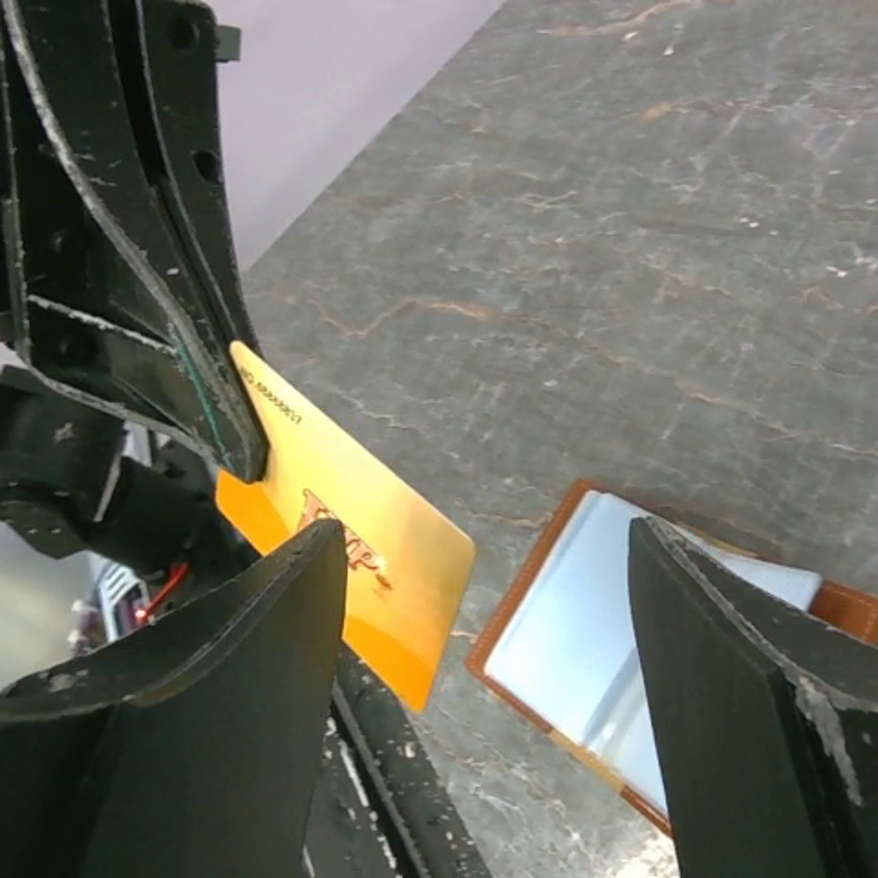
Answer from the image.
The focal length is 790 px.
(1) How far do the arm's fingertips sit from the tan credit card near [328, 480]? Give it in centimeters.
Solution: 4.8
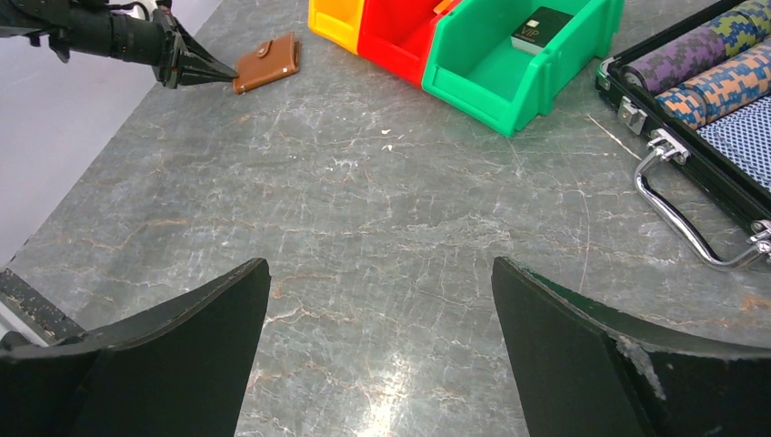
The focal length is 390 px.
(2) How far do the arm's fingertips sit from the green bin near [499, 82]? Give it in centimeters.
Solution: 34.8
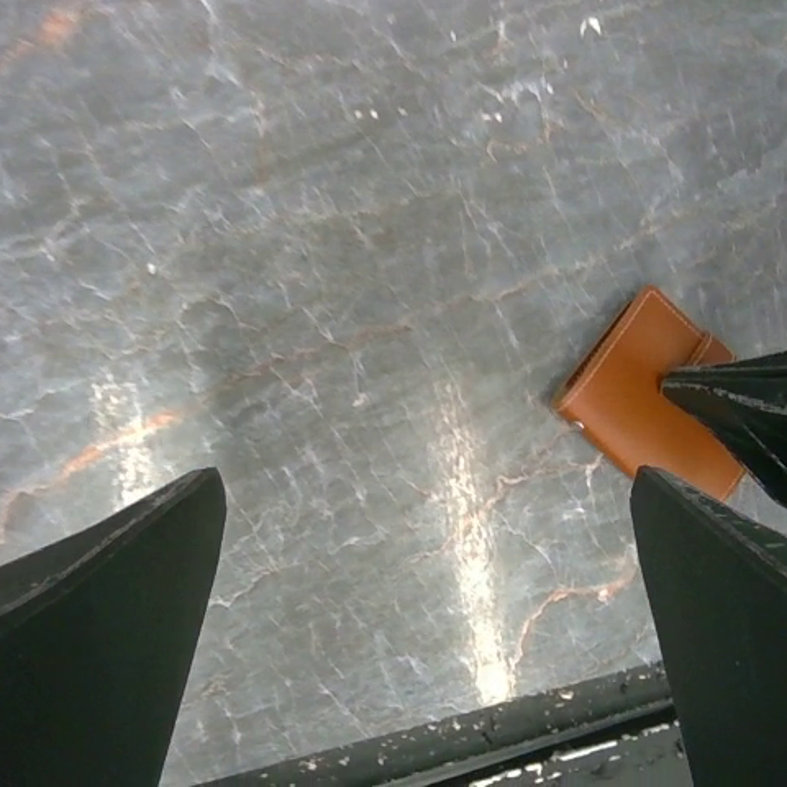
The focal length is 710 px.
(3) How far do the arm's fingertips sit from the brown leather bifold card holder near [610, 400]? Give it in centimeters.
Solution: 21.6
